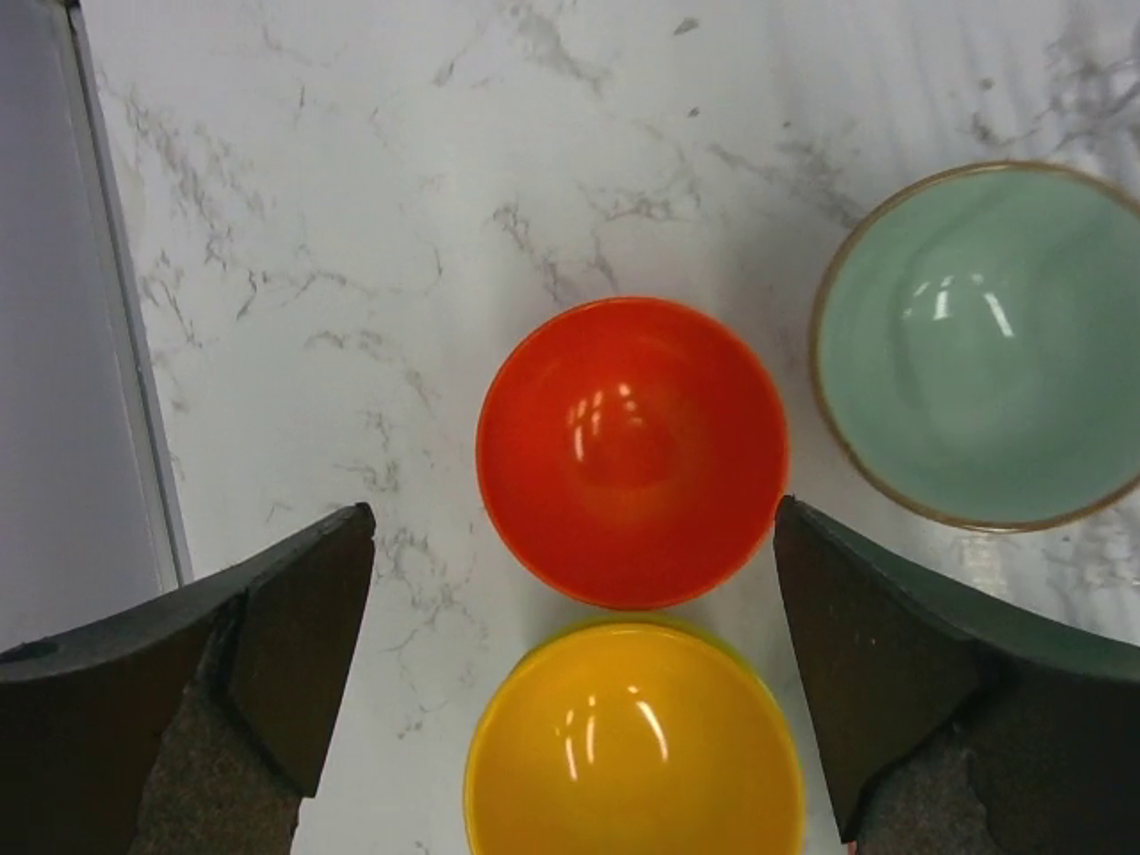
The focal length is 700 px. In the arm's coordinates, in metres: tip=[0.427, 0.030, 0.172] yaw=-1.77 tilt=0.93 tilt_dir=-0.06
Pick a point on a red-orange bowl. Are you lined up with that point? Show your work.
Red-orange bowl: at (631, 437)
Going straight down, the gripper lands at: (639, 486)
Error right in the image ≈ -0.003 m
Error up in the image ≈ 0.020 m
Image right, in the arm's axes = (cos(yaw), sin(yaw)) = (cos(-1.77), sin(-1.77)) = (-0.198, -0.980)
Image up, in the arm's axes = (-sin(yaw), cos(yaw)) = (0.980, -0.198)
Move = error right × image right + error up × image up = -0.003 × (-0.198, -0.980) + 0.020 × (0.980, -0.198) = (0.020, -0.001) m
Target = tip + move = (0.427, 0.030) + (0.020, -0.001) = (0.447, 0.029) m
Length of the move = √(0.020² + (-0.001)²) = 0.02002 m
Lined up (within 0.02 m)? 0.02002 ≥ 0.02, so no
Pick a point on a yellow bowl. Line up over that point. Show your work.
Yellow bowl: at (631, 740)
Going straight down, the gripper lands at: (639, 486)
Error right in the image ≈ -0.002 m
Error up in the image ≈ -0.095 m
Image right, in the arm's axes = (cos(yaw), sin(yaw)) = (cos(-1.77), sin(-1.77)) = (-0.198, -0.980)
Image up, in the arm's axes = (-sin(yaw), cos(yaw)) = (0.980, -0.198)
Move = error right × image right + error up × image up = -0.002 × (-0.198, -0.980) + (-0.095) × (0.980, -0.198) = (-0.093, 0.021) m
Target = tip + move = (0.427, 0.030) + (-0.093, 0.021) = (0.334, 0.051) m
Length of the move = √((-0.093)² + 0.021²) = 0.095 m
Lined up already (within 0.02 m)? 0.095 ≥ 0.02, so no
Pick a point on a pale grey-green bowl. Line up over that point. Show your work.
Pale grey-green bowl: at (975, 321)
Going straight down, the gripper lands at: (639, 486)
Error right in the image ≈ 0.136 m
Error up in the image ≈ 0.066 m
Image right, in the arm's axes = (cos(yaw), sin(yaw)) = (cos(-1.77), sin(-1.77)) = (-0.198, -0.980)
Image up, in the arm's axes = (-sin(yaw), cos(yaw)) = (0.980, -0.198)
Move = error right × image right + error up × image up = 0.136 × (-0.198, -0.980) + 0.066 × (0.980, -0.198) = (0.038, -0.146) m
Target = tip + move = (0.427, 0.030) + (0.038, -0.146) = (0.465, -0.116) m
Length of the move = √(0.038² + (-0.146)²) = 0.151 m
Lined up already (within 0.02 m)? 0.151 ≥ 0.02, so no
